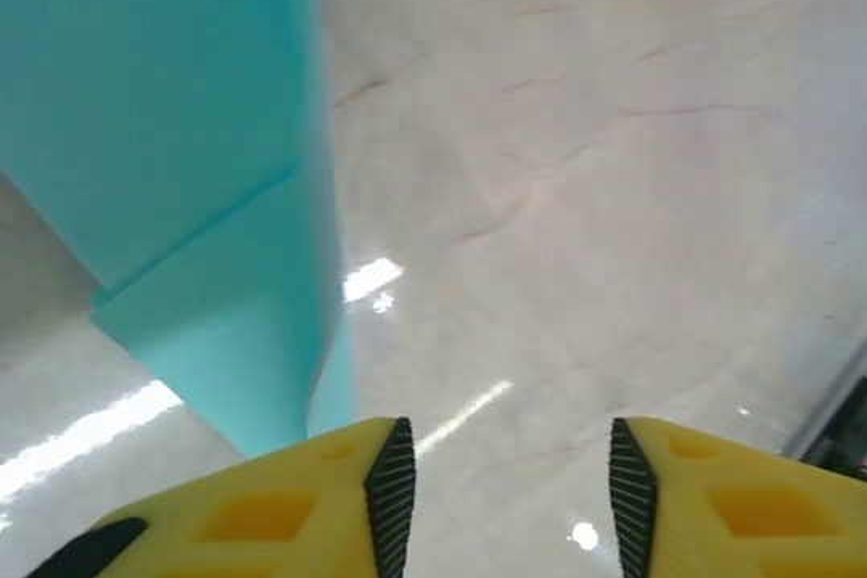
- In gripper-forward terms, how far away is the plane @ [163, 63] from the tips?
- About 3.6 centimetres
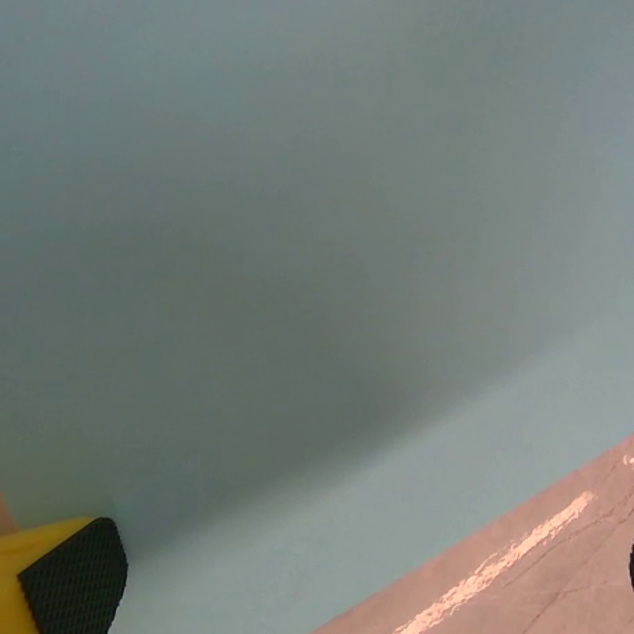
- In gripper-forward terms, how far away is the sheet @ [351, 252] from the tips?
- About 3.3 centimetres
